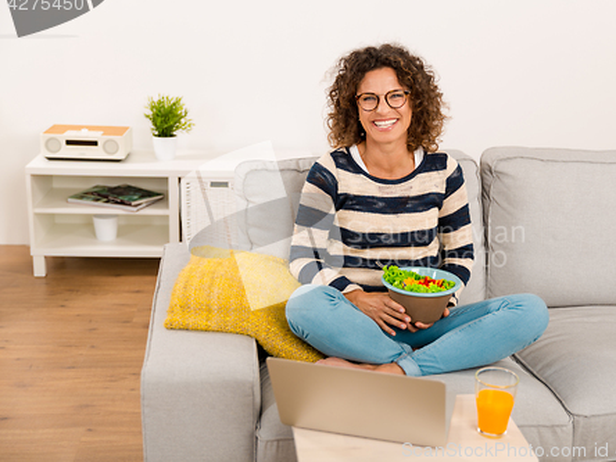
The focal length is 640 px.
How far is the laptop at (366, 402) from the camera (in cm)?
114.6
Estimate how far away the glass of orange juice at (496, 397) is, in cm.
117.4
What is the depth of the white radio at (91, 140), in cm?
284.0
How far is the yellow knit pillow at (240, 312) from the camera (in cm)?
152.7
